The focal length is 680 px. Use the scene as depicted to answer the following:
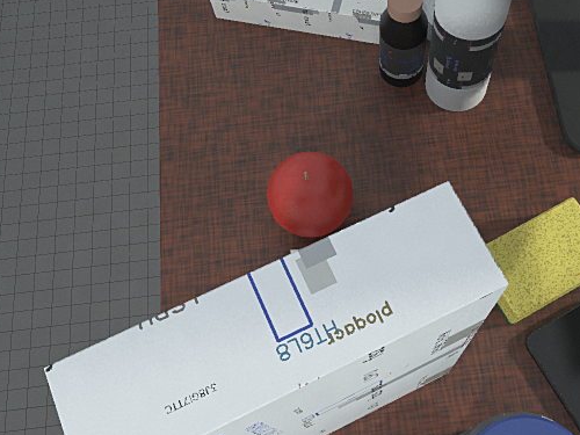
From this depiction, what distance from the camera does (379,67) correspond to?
2.163ft

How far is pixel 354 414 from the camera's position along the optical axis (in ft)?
1.662

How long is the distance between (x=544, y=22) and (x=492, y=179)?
0.584ft

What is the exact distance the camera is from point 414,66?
0.629m

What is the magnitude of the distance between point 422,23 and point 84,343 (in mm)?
1038

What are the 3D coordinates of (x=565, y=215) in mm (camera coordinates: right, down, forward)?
(233, -2, 556)

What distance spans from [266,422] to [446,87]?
1.250 feet

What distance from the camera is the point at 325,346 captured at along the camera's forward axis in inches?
11.74

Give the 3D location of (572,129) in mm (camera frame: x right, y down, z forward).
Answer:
(263, -83, 611)

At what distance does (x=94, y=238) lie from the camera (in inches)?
57.69

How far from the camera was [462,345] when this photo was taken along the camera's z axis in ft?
1.398

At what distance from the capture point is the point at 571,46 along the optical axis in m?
0.642

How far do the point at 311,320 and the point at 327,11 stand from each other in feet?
1.399

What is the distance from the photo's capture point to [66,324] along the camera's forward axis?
1.406 m
